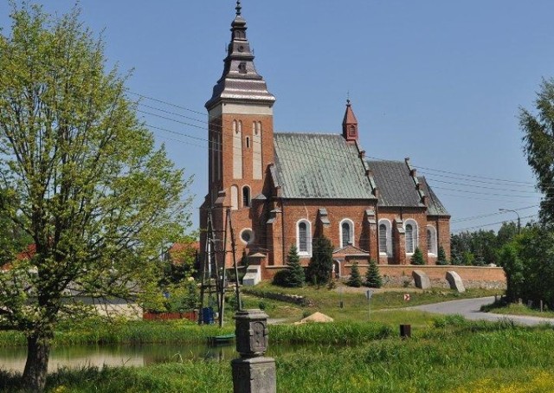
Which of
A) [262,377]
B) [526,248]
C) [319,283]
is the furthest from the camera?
[319,283]

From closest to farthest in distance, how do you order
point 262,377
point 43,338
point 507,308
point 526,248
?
point 262,377 → point 43,338 → point 526,248 → point 507,308

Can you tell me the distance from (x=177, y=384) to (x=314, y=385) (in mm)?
3076

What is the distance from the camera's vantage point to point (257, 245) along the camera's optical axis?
2532 inches

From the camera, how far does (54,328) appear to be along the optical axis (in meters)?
18.4

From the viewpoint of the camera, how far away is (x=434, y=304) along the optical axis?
55.5 meters

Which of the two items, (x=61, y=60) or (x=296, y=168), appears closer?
(x=61, y=60)

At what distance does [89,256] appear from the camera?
1831 centimetres

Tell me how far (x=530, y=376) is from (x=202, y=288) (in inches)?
1141

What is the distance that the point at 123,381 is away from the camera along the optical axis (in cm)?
1862

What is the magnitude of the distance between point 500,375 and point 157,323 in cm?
1932

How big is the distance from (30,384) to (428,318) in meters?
25.3

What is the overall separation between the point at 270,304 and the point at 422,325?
16.1 metres

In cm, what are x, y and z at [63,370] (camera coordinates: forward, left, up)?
(2088, 505, -411)

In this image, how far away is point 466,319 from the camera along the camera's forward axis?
3706 cm

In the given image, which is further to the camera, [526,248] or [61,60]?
[526,248]

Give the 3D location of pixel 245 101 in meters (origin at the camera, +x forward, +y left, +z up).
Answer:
(65.38, 2.34, 7.02)

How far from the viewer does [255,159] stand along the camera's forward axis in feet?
214

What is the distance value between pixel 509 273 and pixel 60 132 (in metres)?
37.2

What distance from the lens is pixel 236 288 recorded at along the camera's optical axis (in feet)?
144

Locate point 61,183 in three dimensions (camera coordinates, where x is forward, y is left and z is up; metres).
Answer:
(18.28, 4.46, 0.28)

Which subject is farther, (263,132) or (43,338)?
(263,132)

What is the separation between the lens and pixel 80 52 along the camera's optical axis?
64.8ft
